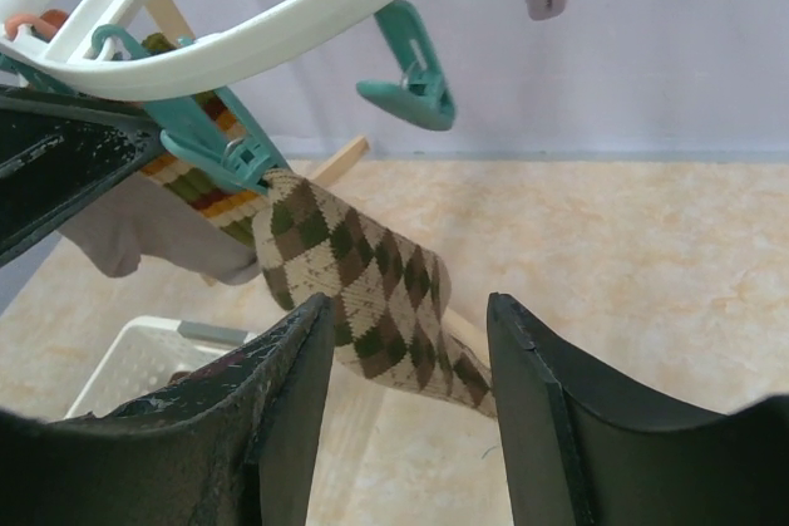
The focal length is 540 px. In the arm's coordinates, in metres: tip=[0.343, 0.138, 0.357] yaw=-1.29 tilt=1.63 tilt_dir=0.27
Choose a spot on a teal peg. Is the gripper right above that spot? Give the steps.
Teal peg: at (207, 132)
Spot straight below the gripper: below the picture
Gap right in the picture ≈ -0.074 m
Gap up in the picture ≈ 0.075 m
Picture right, in the arm's axes = (cos(yaw), sin(yaw)) = (cos(-1.29), sin(-1.29)) = (0.277, -0.961)
Picture up, in the arm's axes = (-sin(yaw), cos(yaw)) = (0.961, 0.277)
Move = gap right × picture right + gap up × picture up = -0.074 × (0.277, -0.961) + 0.075 × (0.961, 0.277) = (0.052, 0.092) m
Goal = tip + move = (0.343, 0.138) + (0.052, 0.092) = (0.395, 0.230) m
Length of the move = √(0.052² + 0.092²) = 0.106 m
Lined up (within 0.02 m)? 0.106 ≥ 0.02, so no
